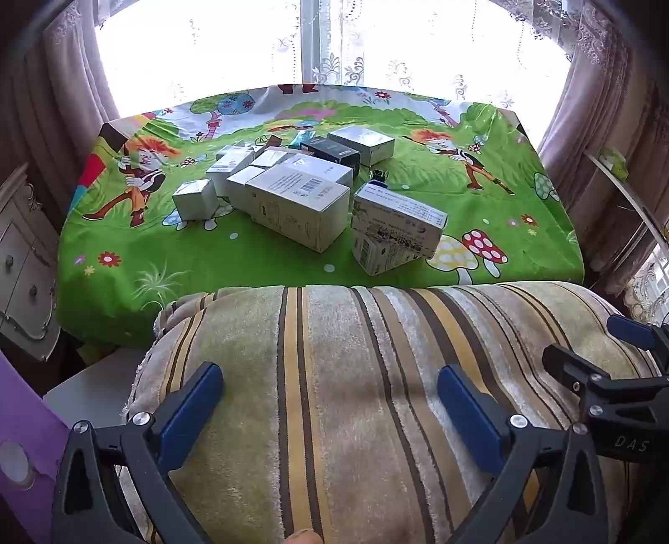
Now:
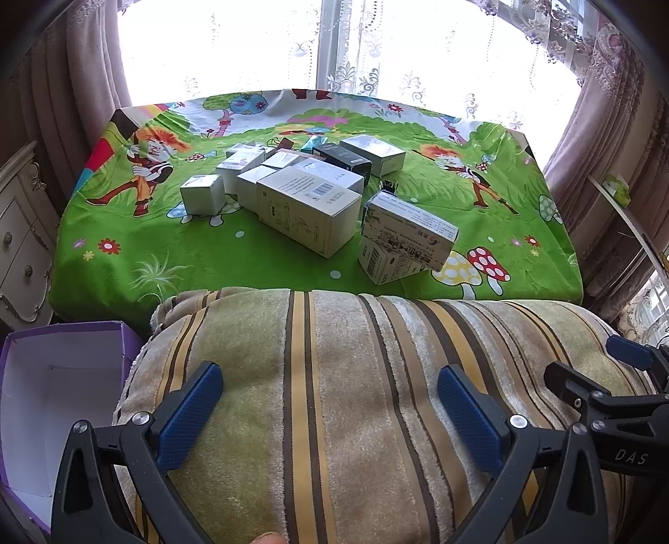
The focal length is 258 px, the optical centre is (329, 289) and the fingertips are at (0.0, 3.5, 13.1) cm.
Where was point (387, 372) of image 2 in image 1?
[379, 362]
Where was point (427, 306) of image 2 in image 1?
[420, 295]
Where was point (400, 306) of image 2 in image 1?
[392, 296]
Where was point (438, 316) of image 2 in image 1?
[431, 304]
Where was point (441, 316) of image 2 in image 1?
[434, 304]
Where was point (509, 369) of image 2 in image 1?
[506, 354]
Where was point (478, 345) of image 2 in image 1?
[471, 331]
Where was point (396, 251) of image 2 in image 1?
[386, 242]
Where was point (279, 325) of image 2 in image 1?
[273, 320]
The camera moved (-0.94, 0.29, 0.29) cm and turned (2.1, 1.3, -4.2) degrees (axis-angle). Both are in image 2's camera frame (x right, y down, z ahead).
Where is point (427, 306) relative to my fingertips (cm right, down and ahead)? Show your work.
Same point in image 1: (420, 295)
Lens distortion: too large to triangulate
Estimated depth: about 15.5 cm
Right of the camera: about 6.2 cm
Down from the camera: about 1.1 cm
Offset = (right, down, depth) - fingertips = (6.2, 1.1, 15.5) - (0.0, 3.5, 13.1) = (6.2, -2.4, 2.4) cm
Would the fingertips close on that exact spot? no
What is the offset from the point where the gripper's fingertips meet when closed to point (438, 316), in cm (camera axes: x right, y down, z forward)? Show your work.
Same point in image 1: (431, 304)
Lens distortion: too large to triangulate
Estimated depth: about 14.6 cm
Right of the camera: about 6.6 cm
Down from the camera: about 1.7 cm
Offset = (right, down, depth) - fingertips = (6.6, 1.7, 14.6) - (0.0, 3.5, 13.1) = (6.6, -1.8, 1.5) cm
Would the fingertips close on that exact spot? no
